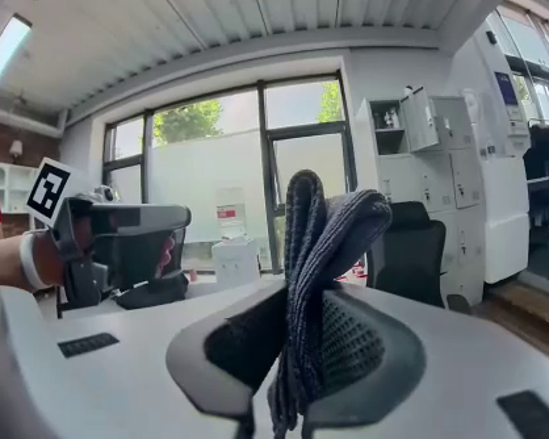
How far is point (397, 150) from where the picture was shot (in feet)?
4.501

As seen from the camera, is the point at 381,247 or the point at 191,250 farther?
the point at 191,250

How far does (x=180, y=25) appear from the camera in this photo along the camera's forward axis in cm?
133.6

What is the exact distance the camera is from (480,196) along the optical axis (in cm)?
108.6

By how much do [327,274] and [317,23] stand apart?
7.994 ft

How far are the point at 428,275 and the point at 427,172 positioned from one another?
729 millimetres

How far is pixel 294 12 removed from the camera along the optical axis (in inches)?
50.58

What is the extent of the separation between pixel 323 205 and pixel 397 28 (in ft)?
8.804

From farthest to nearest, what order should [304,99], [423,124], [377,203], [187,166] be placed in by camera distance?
[187,166] → [304,99] → [423,124] → [377,203]

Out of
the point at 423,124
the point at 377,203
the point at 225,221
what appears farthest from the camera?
the point at 225,221

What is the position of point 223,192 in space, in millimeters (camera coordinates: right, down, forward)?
(-442, -226, 1716)

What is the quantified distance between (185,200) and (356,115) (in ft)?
7.170

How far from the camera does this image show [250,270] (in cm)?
172.5

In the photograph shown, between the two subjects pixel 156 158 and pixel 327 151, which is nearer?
pixel 327 151

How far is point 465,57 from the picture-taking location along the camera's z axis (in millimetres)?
1224

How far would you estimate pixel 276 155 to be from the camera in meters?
2.183

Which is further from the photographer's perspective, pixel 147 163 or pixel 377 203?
pixel 147 163

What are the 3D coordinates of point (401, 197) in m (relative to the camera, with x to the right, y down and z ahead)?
(0.890, -0.128, 1.233)

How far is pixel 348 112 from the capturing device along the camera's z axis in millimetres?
1798

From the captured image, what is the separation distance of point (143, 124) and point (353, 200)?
3282 millimetres

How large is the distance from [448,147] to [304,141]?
1455mm

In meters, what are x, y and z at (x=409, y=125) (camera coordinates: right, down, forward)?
(0.978, -0.658, 1.140)

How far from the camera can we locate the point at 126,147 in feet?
8.371
